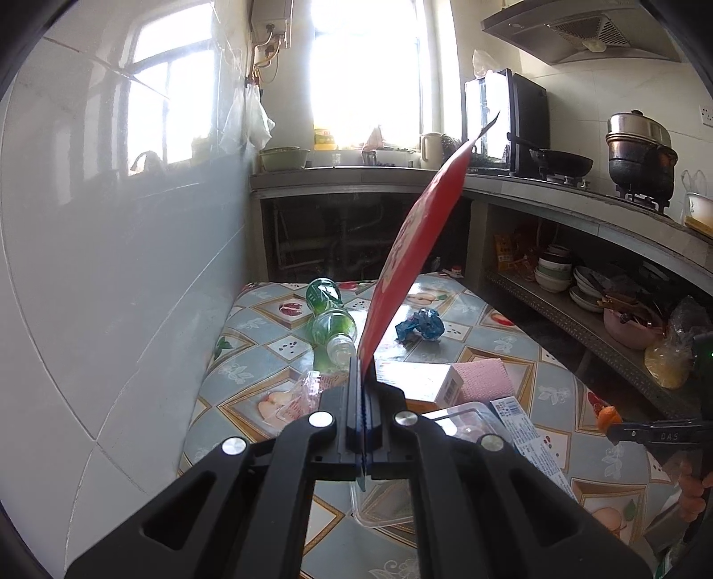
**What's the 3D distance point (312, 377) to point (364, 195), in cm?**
About 106.3 centimeters apart.

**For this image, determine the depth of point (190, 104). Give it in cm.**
That's 32.7 centimeters.

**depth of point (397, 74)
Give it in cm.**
About 142.4 centimeters.

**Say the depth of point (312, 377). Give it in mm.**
Depth: 332 millimeters.

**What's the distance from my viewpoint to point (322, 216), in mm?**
I'd estimate 1595 millimeters.

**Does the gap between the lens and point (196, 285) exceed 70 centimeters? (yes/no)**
No.

